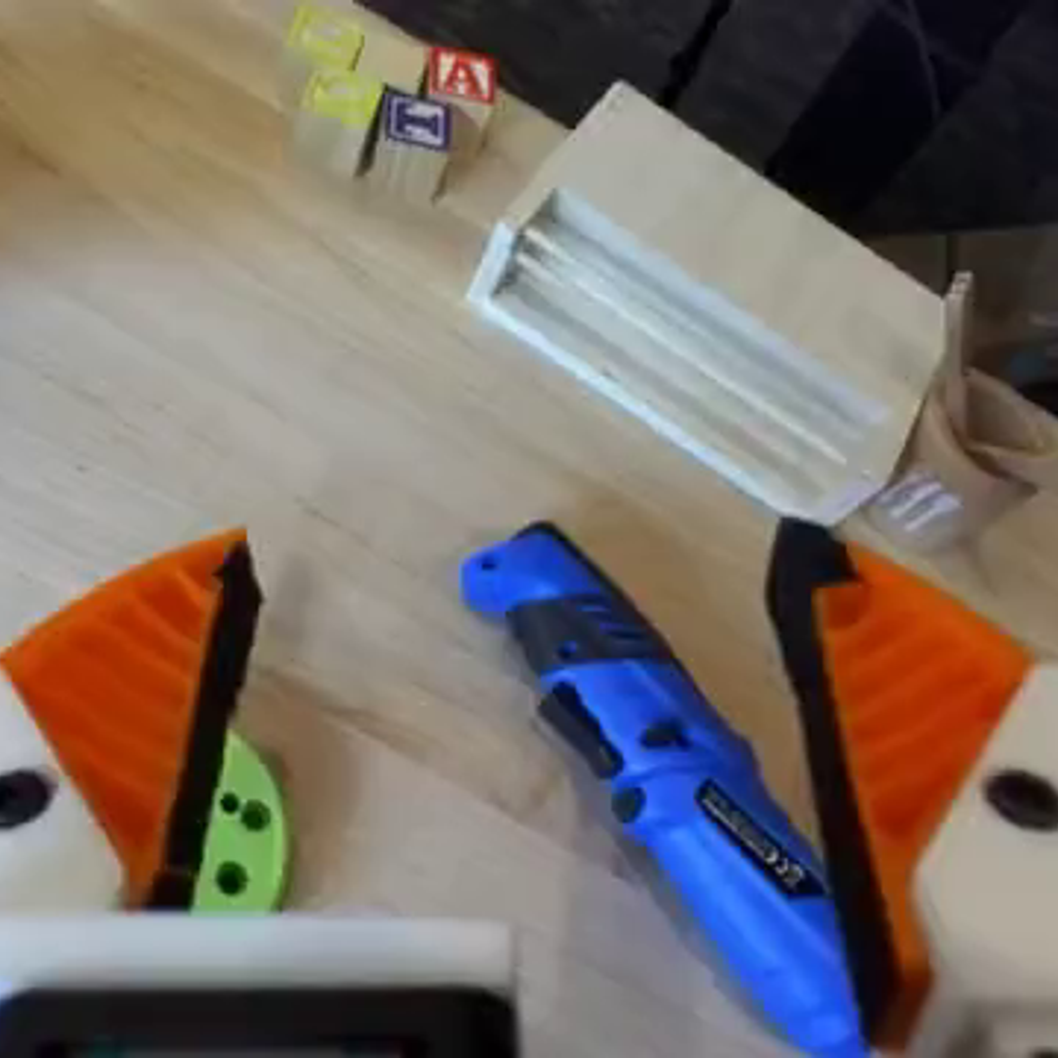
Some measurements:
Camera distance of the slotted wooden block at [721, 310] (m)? About 0.443 metres
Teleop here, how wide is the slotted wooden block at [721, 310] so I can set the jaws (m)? About 0.121 metres
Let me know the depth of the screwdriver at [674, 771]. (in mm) About 347 millimetres
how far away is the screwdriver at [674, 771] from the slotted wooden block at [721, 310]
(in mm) About 196 millimetres
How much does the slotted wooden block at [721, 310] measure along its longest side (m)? About 0.184 metres
